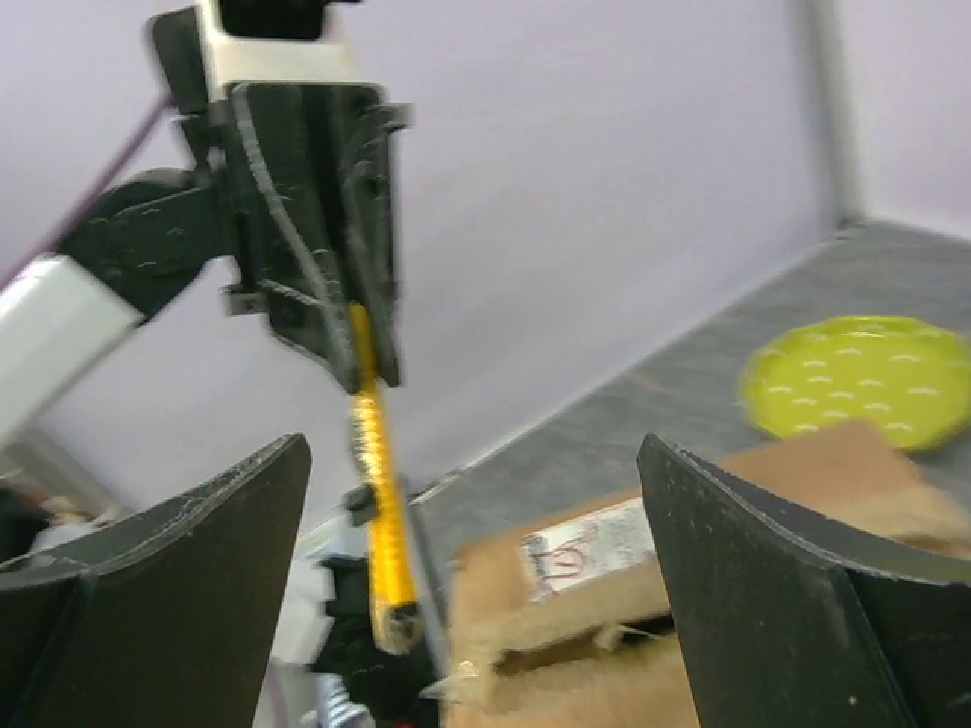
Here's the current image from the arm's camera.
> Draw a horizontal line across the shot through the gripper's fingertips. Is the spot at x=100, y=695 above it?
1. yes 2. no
2
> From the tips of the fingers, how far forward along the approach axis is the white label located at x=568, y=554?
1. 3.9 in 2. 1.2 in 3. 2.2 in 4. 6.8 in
3
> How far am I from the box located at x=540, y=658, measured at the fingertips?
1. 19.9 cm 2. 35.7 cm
1
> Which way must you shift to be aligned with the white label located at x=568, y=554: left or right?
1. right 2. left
1
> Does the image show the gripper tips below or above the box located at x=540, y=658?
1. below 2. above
2
